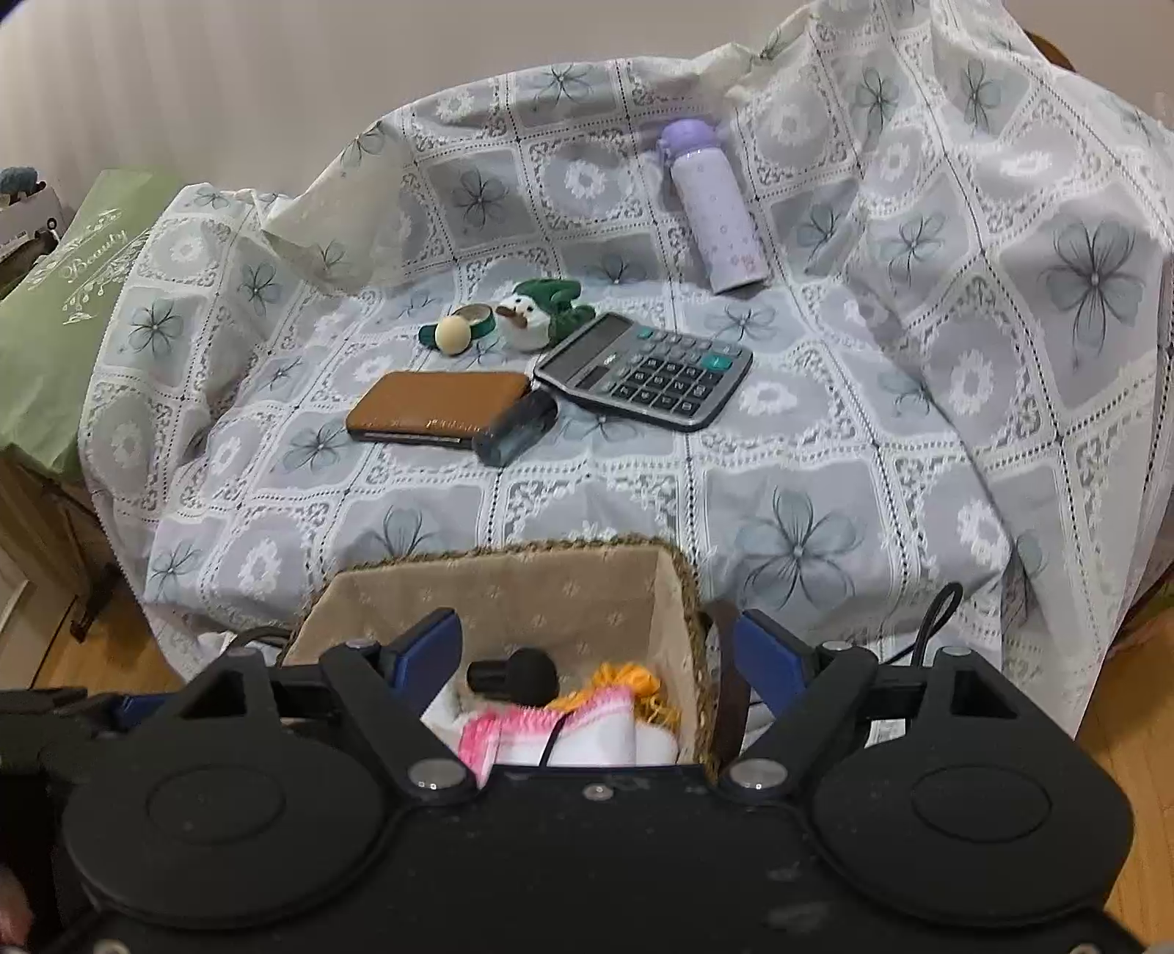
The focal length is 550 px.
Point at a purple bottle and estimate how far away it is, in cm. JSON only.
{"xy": [698, 166], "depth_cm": 47.9}
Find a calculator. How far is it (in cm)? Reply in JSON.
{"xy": [617, 365], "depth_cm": 43.0}
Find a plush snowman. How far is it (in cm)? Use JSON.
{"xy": [540, 312], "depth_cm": 46.8}
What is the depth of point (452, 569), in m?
0.320
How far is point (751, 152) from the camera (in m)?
0.488
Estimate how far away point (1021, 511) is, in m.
0.253
